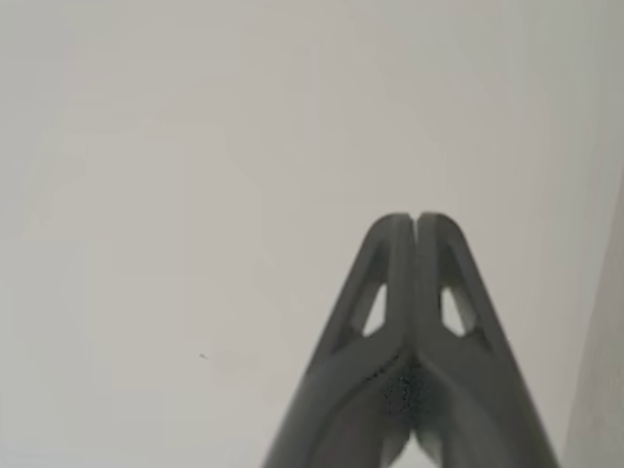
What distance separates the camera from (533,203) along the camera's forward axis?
0.691 m

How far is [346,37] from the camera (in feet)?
1.963

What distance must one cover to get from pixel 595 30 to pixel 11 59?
1.534ft

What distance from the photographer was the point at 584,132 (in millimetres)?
638

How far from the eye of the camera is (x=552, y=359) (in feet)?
2.683

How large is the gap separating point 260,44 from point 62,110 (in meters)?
0.177

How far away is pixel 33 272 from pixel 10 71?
210 millimetres

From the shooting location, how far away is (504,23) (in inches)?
22.80

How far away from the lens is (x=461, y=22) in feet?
1.910

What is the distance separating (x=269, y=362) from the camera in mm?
826

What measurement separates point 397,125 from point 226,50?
156 mm

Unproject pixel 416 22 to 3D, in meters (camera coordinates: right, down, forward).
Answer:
(0.081, -0.166, 0.585)

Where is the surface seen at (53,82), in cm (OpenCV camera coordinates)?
(-20.9, -12.4, 63.9)

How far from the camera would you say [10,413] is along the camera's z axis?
2.976ft

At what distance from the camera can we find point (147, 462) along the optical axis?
3.078 ft

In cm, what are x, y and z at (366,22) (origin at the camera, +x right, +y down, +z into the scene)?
(4.2, -16.6, 58.8)

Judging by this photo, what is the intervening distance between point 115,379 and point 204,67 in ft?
1.240

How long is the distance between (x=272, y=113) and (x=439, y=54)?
149 millimetres
